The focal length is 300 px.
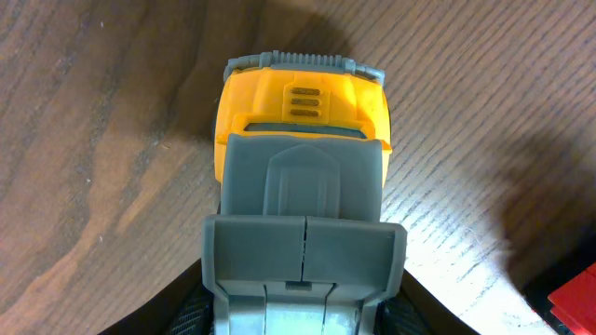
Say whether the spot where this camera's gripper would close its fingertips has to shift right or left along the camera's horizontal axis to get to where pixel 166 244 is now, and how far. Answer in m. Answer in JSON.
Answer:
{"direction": "left", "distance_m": 0.065}

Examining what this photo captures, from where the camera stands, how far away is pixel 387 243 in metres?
0.069

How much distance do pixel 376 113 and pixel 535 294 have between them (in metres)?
0.153

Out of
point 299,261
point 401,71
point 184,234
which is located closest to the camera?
point 299,261

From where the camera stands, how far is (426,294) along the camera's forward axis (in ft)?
0.230

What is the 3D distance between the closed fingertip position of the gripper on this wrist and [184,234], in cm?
7.8

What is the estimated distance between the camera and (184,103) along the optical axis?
13.2 centimetres

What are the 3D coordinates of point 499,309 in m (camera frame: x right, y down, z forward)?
(0.112, 0.079, 0.164)

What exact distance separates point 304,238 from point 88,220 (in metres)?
0.132

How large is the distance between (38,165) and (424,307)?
168 millimetres

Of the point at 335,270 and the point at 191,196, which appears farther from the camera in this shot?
the point at 191,196

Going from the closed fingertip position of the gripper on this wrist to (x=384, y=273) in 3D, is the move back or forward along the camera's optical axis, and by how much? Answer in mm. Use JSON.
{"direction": "back", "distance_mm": 26}

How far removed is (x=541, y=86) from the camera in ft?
0.429

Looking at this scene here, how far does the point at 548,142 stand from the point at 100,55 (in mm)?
203

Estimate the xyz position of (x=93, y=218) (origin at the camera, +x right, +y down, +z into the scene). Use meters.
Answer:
(-0.099, 0.026, 0.147)

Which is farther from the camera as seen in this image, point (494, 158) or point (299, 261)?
point (494, 158)

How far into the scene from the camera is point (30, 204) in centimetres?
14.5

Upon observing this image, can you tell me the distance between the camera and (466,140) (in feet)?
0.451

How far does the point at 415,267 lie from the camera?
6.16 inches

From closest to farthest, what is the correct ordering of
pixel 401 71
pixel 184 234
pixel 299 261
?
pixel 299 261 < pixel 401 71 < pixel 184 234

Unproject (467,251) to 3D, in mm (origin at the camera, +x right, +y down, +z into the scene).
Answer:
(88, 44, 154)

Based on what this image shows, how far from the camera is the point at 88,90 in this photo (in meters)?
0.130

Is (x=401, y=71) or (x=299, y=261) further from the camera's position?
(x=401, y=71)

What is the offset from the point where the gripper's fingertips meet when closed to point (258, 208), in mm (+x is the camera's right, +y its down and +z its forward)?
(-9, -25, -22)

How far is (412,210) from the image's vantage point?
0.147 m

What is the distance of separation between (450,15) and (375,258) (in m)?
0.109

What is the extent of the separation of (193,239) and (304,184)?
3.98 inches
